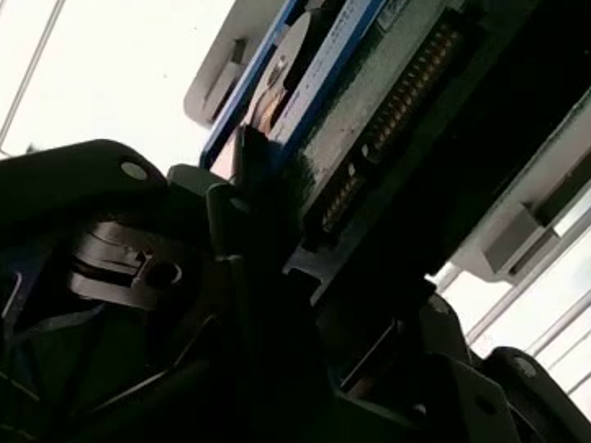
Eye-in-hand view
How far apart, point to point, are the surface at <357, 167> and the surface at <63, 8>, in meters? Number only.
0.250
Which one is less deep in the scene, the surface at <63, 8> or the surface at <565, 286>?
surface at <63, 8>
how far away is the surface at <415, 69> from the camera in this shot
[meters] Number only.
0.109
